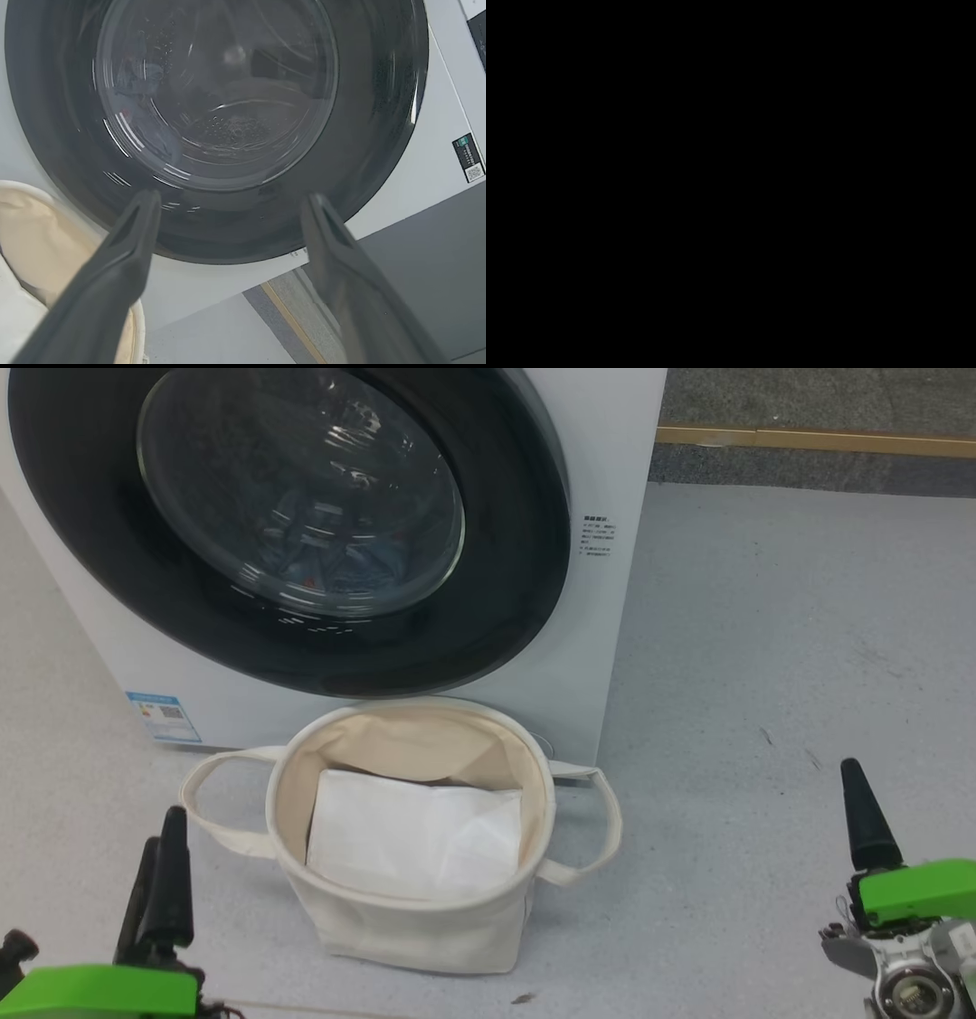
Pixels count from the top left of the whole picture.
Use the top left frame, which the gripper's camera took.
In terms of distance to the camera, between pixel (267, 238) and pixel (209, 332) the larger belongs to pixel (209, 332).
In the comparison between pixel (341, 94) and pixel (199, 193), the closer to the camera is pixel (341, 94).
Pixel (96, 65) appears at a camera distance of 49.8 centimetres.
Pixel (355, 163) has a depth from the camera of 46.6 centimetres.
